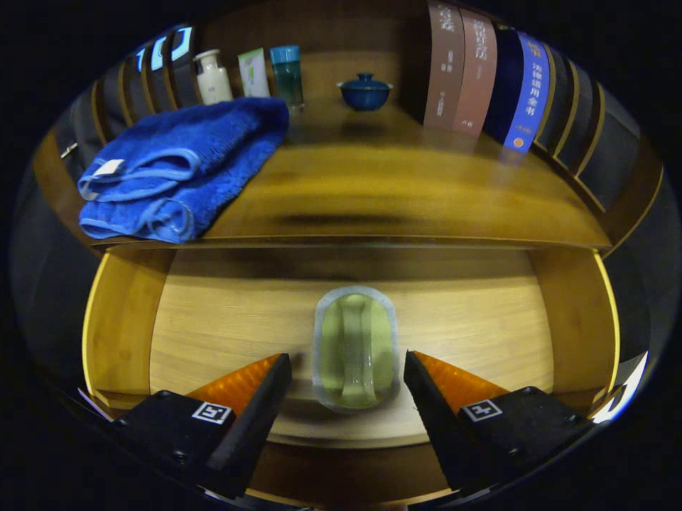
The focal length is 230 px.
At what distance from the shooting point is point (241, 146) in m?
0.144

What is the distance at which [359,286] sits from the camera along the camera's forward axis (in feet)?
0.772

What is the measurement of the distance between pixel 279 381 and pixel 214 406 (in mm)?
56

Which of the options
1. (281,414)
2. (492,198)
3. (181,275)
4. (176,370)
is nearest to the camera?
(492,198)

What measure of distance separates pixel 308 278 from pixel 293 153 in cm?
14.6

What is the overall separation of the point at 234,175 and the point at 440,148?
7.14 inches

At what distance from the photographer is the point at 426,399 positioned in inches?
3.43

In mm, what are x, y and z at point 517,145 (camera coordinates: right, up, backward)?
(216, 162, -193)

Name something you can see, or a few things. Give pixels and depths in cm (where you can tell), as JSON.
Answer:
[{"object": "soap dish", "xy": [354, 348]}, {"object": "drawer", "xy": [124, 319]}, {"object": "folded blue towel", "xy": [173, 171], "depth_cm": 11.0}]

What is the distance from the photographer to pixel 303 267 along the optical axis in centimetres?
25.6

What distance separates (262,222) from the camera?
13.6 cm

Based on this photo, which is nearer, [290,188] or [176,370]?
[290,188]

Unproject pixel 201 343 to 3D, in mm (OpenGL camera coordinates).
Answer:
(-156, -110, -206)

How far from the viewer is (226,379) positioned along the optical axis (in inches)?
3.76

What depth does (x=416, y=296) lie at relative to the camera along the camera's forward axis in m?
0.228

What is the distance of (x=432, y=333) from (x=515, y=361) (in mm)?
111

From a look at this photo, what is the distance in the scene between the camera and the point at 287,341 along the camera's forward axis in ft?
0.682

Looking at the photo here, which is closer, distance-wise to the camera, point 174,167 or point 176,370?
point 174,167
